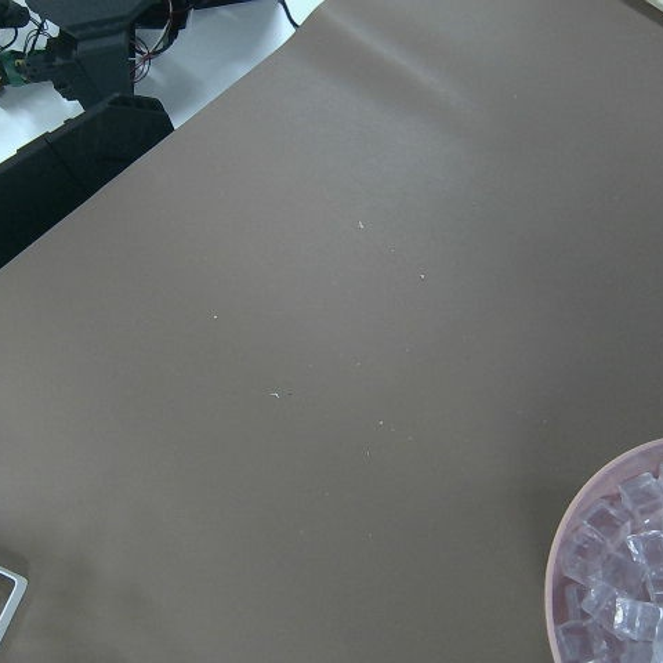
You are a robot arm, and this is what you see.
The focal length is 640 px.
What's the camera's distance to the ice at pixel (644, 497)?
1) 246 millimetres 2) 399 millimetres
2
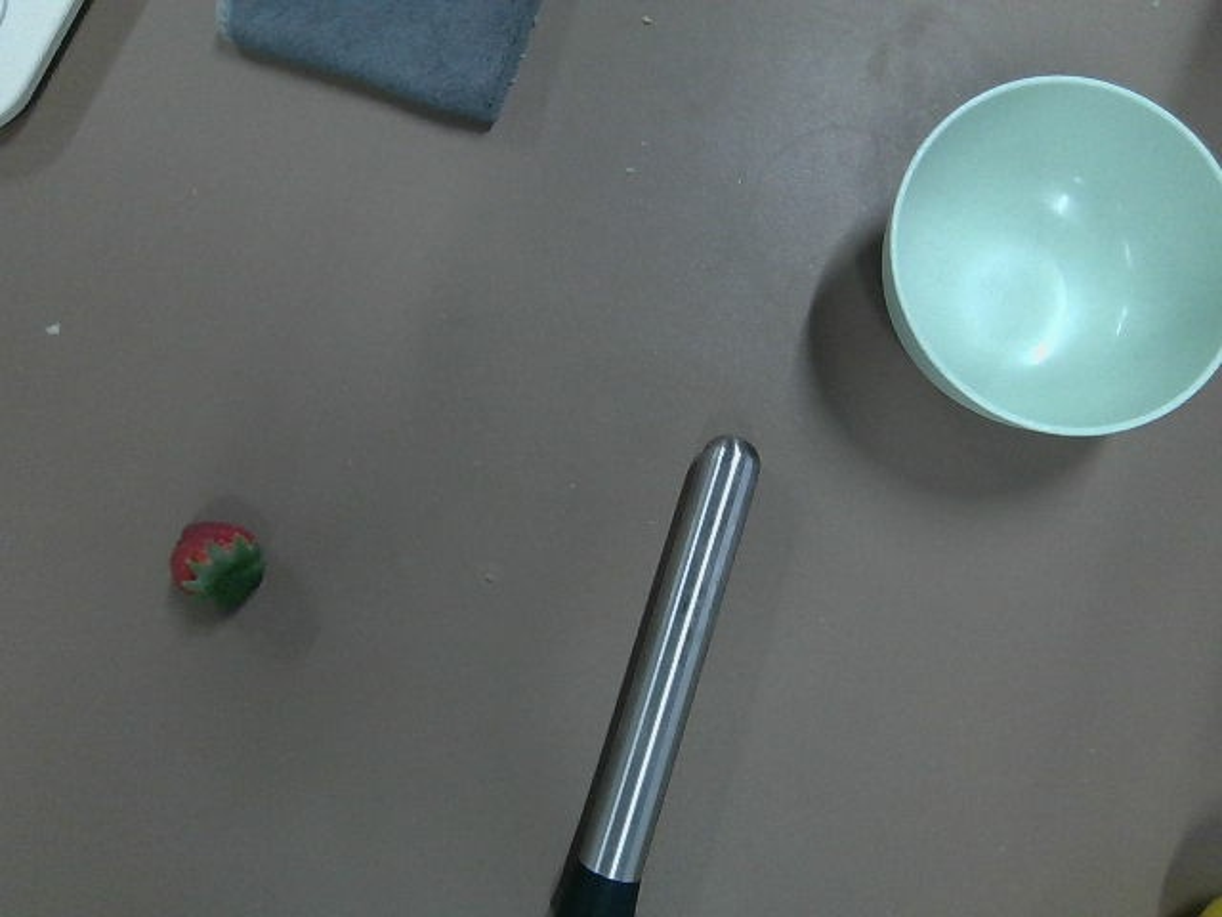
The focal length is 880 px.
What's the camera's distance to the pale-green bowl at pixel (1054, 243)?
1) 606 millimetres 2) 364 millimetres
2
